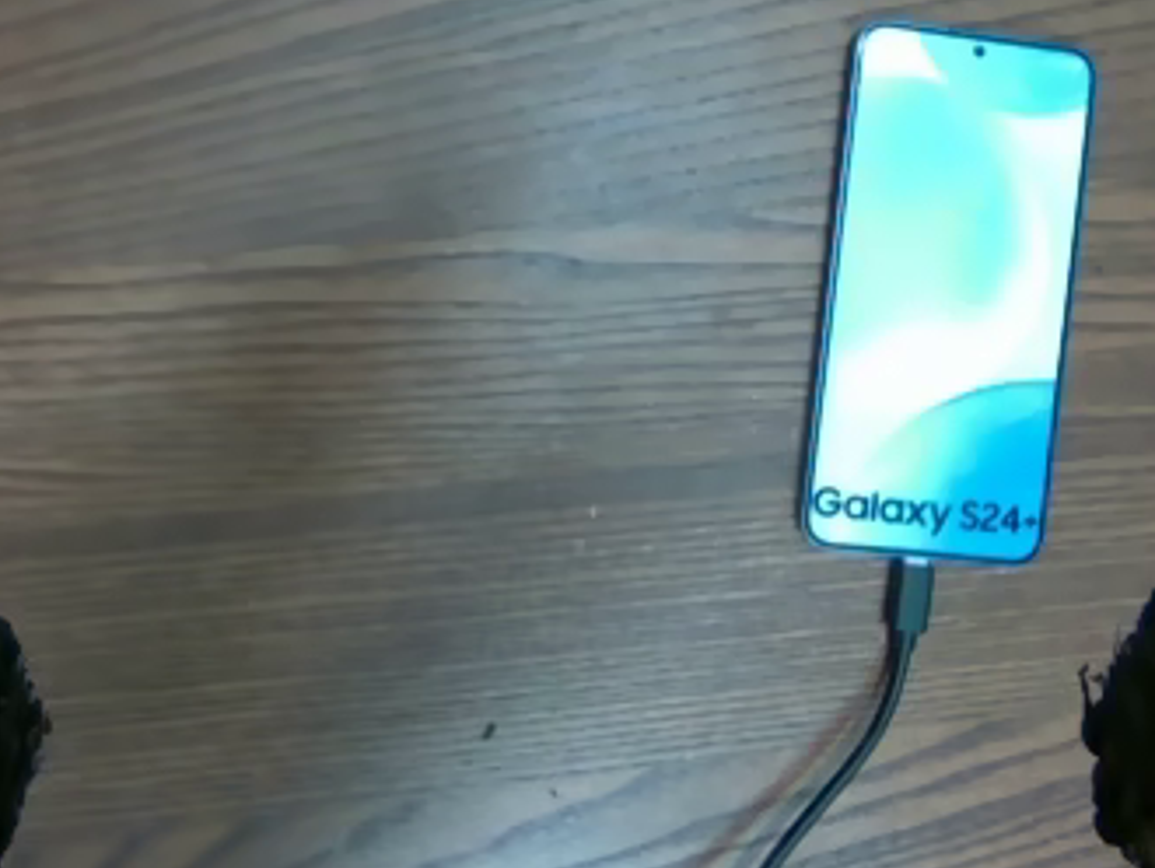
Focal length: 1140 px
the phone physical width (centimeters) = 7.4
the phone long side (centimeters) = 15.6
